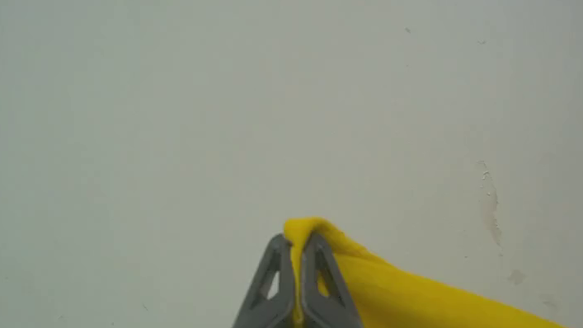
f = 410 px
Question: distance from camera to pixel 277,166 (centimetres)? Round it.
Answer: The range from the camera to pixel 277,166 is 42 cm.

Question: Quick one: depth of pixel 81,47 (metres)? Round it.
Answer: The camera is separated from pixel 81,47 by 0.42 m.

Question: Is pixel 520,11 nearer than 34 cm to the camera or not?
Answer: No.

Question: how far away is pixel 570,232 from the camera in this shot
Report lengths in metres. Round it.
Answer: The depth of pixel 570,232 is 0.41 m.

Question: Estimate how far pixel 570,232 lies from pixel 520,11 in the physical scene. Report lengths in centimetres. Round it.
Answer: The direct distance between pixel 520,11 and pixel 570,232 works out to 25 cm.

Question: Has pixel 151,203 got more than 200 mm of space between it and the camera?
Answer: Yes.

